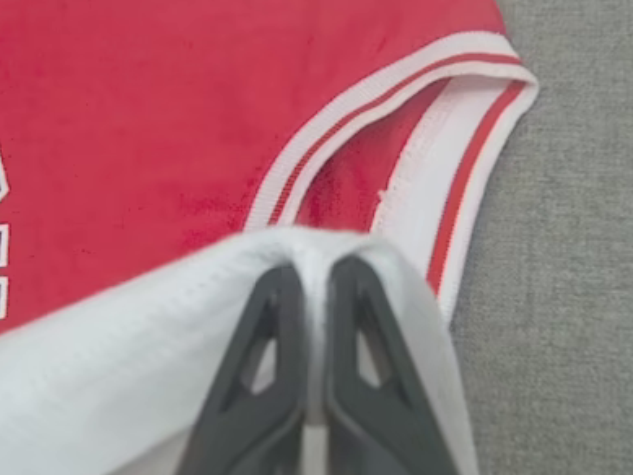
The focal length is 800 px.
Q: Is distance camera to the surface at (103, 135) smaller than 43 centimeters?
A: yes
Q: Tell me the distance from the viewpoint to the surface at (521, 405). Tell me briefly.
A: It's 16.6 centimeters away.
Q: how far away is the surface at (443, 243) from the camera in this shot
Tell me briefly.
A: Maybe 17.8 centimeters.
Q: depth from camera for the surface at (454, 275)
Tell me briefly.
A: It's roughly 17.5 centimeters from the lens.
